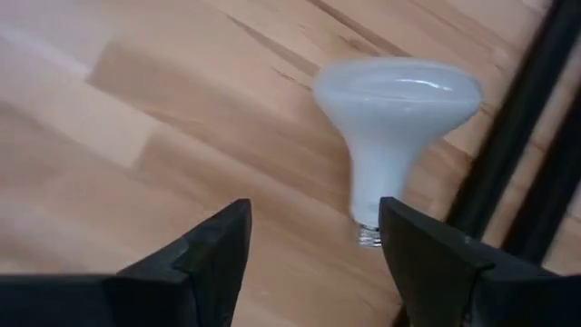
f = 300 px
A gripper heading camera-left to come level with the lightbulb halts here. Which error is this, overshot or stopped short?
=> overshot
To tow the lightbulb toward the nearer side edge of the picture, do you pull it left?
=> no
